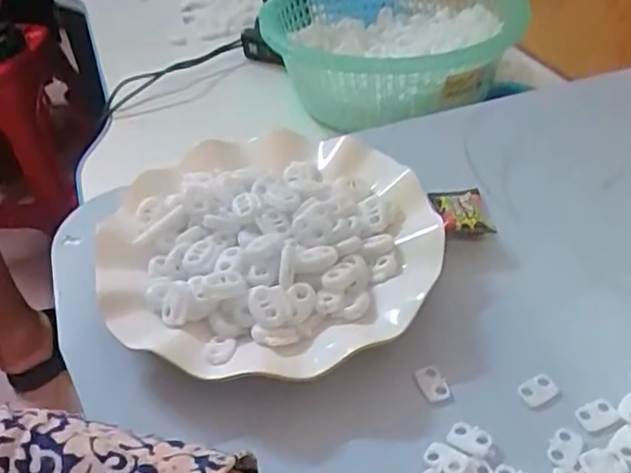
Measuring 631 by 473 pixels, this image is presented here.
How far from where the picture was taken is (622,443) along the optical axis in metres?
0.274

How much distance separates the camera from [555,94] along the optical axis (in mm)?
479

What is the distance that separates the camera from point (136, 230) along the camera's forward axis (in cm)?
36.4

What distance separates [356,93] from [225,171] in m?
0.187

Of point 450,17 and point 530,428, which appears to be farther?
point 450,17

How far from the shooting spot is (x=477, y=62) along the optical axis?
534mm

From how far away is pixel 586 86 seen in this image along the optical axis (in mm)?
491

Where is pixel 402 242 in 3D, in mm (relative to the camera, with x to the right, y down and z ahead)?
(49, 3, 354)

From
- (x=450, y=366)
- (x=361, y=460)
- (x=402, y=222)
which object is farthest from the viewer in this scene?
(x=402, y=222)

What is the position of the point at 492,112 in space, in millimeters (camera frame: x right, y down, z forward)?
(132, -92, 474)

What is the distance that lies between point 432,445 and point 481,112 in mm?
281

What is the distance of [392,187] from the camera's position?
38.0 centimetres

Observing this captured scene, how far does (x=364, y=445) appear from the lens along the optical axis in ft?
0.921

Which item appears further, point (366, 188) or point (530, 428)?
point (366, 188)

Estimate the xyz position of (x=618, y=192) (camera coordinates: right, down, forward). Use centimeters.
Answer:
(19.0, -2.7, 39.9)

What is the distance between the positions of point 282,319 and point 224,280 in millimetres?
36

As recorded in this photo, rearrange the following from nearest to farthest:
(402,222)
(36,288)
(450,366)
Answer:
(450,366)
(402,222)
(36,288)

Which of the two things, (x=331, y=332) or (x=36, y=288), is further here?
(x=36, y=288)

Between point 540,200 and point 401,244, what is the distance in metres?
0.105

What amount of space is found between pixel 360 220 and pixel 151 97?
43.3 centimetres

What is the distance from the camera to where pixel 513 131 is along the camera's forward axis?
449 mm

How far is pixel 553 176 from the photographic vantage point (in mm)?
412

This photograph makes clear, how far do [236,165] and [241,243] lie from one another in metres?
0.072
